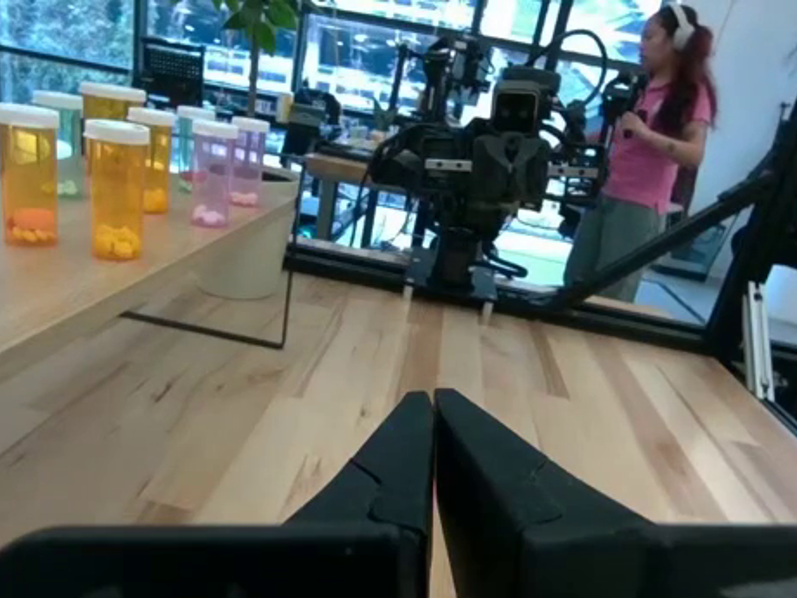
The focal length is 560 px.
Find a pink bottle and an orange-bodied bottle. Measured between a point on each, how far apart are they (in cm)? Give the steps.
Pink bottle: pixel (212, 136), depth ≈ 33.2 cm
Orange-bodied bottle: pixel (116, 139), depth ≈ 24.5 cm
Offset across the image ≈ 3.4 cm
Depth offset = 33.2 − 24.5 = 8.7 cm
Straight-line distance = √(offset across the image² + depth offset²) = √(3.4² + 8.7²) = 9.3 cm
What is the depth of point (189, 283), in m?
0.660
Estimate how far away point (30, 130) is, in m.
0.245
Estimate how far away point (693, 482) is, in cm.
44.9
